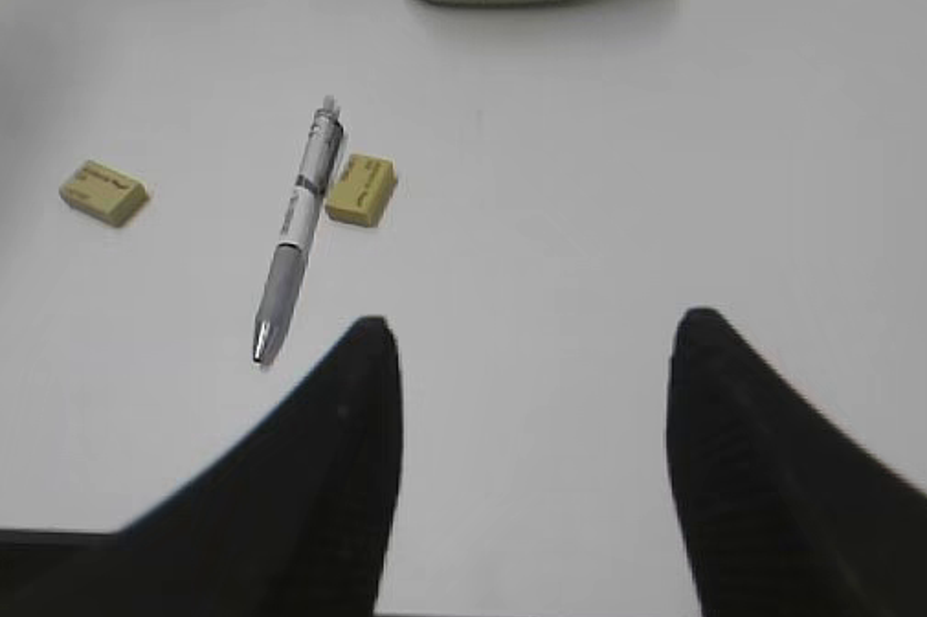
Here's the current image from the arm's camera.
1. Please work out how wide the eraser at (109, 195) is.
around 3.1cm
